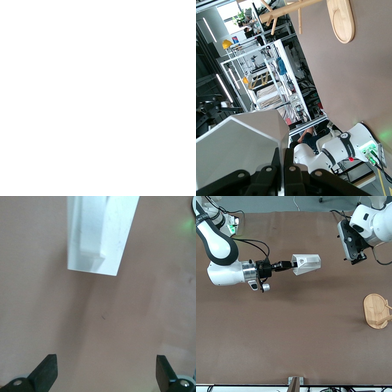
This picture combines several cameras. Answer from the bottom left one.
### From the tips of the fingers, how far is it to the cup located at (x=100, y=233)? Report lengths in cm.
19.2 centimeters.

